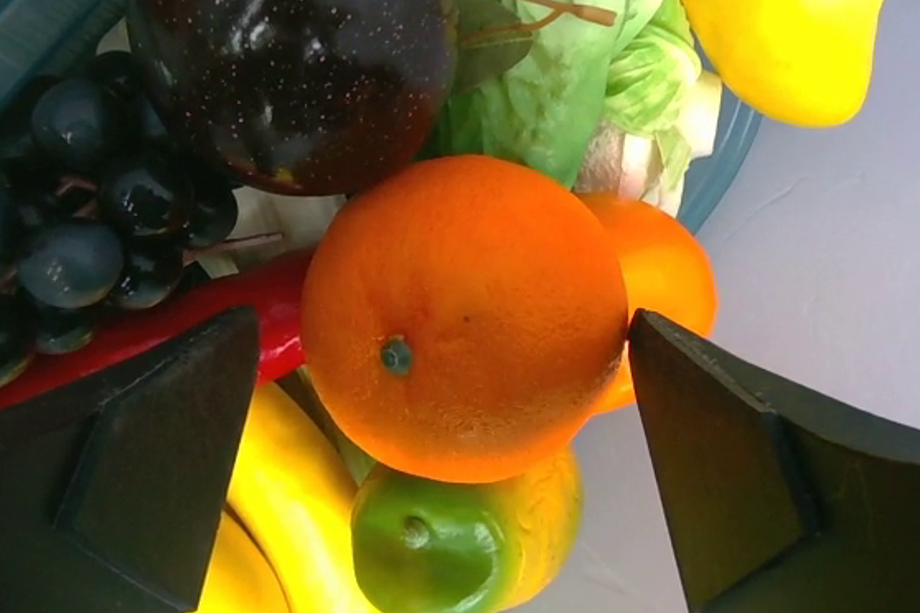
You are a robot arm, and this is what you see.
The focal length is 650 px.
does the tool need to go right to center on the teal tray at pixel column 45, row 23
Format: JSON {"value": false}
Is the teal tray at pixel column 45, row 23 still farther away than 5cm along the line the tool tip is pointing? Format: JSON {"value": false}
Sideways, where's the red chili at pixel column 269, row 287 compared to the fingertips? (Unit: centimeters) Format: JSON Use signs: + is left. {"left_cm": 4.7}
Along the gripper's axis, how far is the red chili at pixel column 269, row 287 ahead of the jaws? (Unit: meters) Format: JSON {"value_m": 0.021}
